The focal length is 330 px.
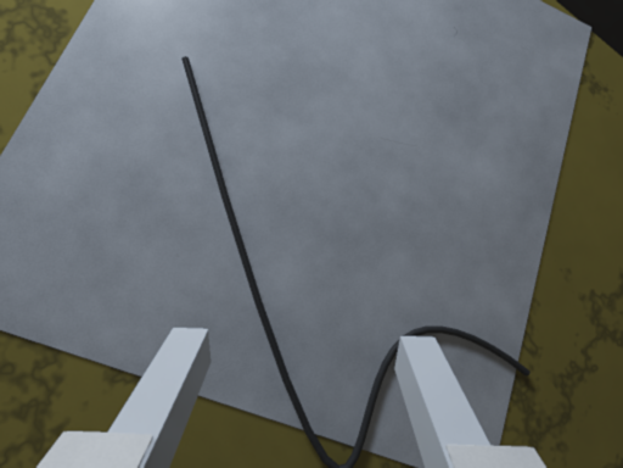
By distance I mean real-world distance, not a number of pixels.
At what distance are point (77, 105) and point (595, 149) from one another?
1.117 ft

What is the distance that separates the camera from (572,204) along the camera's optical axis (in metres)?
0.227

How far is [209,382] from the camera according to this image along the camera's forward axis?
0.561ft

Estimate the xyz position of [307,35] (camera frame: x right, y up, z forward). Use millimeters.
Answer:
(-3, 127, 210)

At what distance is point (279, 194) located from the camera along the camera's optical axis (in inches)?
7.55

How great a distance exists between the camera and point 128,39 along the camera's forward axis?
0.624ft

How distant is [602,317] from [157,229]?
0.287m

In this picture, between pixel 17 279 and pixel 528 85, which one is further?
pixel 528 85

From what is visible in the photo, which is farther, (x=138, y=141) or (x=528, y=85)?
(x=528, y=85)

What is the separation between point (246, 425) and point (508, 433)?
6.08 inches

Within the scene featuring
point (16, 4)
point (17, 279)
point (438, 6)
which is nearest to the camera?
point (17, 279)

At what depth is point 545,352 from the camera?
207mm

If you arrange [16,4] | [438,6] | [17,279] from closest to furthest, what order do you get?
[17,279] < [16,4] < [438,6]

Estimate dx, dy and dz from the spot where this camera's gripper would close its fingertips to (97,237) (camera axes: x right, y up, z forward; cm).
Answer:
(-10.9, 4.5, 3.6)

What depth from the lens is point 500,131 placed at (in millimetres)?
224

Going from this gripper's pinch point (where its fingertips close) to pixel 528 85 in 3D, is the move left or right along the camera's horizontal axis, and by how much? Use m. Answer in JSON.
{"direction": "right", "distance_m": 0.159}

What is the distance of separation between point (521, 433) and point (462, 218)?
0.133 metres

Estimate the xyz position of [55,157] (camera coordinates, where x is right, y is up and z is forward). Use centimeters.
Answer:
(-13.7, 4.1, 17.4)

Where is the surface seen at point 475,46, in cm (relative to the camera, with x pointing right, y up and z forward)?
(11.6, 13.2, 23.1)

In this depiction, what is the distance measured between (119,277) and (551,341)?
261 millimetres

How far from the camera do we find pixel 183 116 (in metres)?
0.189

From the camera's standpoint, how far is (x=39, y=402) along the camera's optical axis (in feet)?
0.518

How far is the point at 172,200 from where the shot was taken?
181mm

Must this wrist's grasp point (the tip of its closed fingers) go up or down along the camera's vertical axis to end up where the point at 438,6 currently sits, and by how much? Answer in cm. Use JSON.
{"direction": "up", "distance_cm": 20.7}

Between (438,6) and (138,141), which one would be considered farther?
(438,6)

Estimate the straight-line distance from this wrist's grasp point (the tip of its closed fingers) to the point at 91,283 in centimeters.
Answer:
11.7

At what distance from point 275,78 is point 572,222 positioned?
0.221 meters
